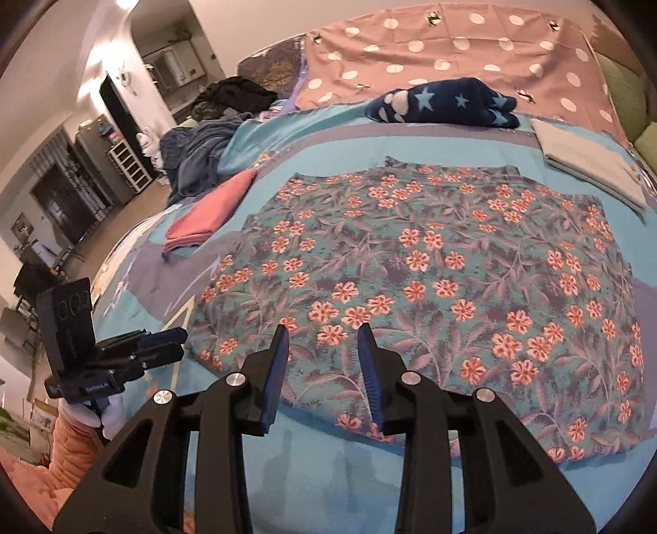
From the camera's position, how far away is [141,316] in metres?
0.447

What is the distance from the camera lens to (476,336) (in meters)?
0.153

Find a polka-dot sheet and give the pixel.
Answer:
[451,54]

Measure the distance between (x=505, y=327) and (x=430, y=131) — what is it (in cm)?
35.9

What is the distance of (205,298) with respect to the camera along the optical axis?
0.837 feet

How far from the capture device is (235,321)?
21.7 cm

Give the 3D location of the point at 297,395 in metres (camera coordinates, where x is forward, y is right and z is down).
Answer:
(0.156, -0.021, 0.087)

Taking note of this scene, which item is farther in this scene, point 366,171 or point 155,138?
point 155,138

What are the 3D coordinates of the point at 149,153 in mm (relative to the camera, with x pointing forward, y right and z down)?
(2228, -2109, -1351)

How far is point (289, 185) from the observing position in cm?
36.4

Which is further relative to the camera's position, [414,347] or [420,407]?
[414,347]

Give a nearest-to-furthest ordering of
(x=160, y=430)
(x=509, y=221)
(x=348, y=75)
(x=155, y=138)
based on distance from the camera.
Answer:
(x=160, y=430)
(x=509, y=221)
(x=348, y=75)
(x=155, y=138)

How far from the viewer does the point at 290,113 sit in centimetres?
81.5

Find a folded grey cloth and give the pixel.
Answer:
(591,160)

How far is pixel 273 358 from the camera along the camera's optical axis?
8.9cm

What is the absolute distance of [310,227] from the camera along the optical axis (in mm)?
280

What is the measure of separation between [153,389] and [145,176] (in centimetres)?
421.9

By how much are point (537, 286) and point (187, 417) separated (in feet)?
0.787

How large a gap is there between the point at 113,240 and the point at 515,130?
3.802m
